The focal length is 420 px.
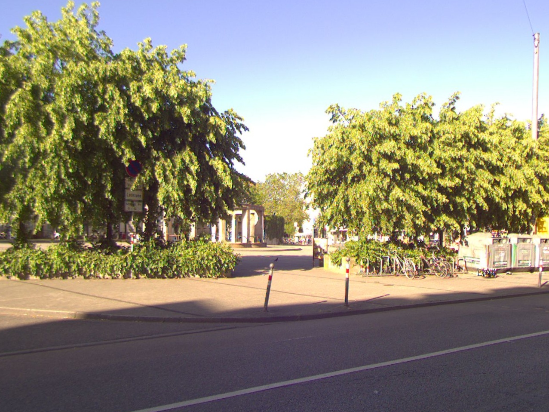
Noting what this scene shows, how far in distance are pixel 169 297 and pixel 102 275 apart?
4.98 m

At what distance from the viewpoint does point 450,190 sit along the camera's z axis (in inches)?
695

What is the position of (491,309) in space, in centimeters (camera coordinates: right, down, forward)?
(459, 210, 869)

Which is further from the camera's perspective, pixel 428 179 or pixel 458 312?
pixel 428 179

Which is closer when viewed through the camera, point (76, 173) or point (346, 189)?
point (76, 173)

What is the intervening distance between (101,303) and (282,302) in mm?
3858

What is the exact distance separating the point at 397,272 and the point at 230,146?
7.73m

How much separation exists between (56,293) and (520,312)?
403 inches

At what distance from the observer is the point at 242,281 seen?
12681 millimetres

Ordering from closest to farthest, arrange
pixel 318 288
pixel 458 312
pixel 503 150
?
pixel 458 312
pixel 318 288
pixel 503 150

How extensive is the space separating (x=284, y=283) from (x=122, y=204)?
5.64 metres

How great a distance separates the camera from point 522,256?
57.5 ft

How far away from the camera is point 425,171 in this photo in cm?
1633

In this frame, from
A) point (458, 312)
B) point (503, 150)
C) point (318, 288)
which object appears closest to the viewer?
point (458, 312)

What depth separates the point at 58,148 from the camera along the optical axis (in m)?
11.8

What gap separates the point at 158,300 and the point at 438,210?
12.1 metres

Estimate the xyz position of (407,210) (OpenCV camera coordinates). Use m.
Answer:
(5.12, 0.17, 16.10)

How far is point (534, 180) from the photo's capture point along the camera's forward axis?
19193mm

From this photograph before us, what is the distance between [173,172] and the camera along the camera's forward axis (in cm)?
1326

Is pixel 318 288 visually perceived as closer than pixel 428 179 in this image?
Yes

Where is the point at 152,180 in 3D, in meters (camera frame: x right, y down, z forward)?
(-4.21, -0.84, 14.89)

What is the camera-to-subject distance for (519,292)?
11982 millimetres

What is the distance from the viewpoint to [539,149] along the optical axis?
1879 cm
